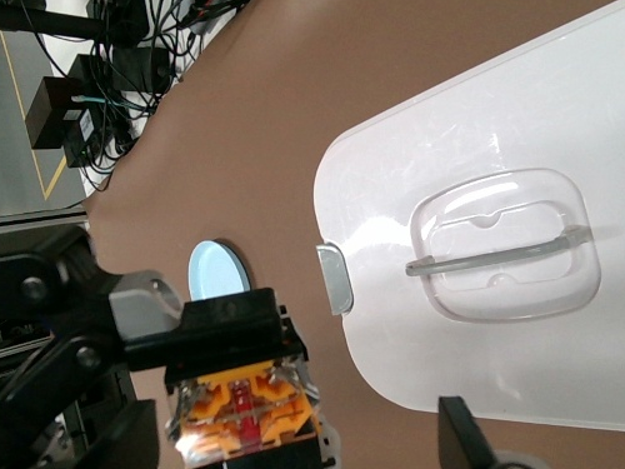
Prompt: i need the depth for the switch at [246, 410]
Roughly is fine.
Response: ~112 millimetres.

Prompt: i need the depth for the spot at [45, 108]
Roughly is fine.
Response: ~1078 millimetres.

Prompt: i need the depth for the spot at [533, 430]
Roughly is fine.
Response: ~466 millimetres.

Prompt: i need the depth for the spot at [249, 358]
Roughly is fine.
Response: ~111 millimetres.

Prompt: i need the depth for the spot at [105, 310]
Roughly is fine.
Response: ~107 millimetres.

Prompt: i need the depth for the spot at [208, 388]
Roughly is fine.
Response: ~112 millimetres.

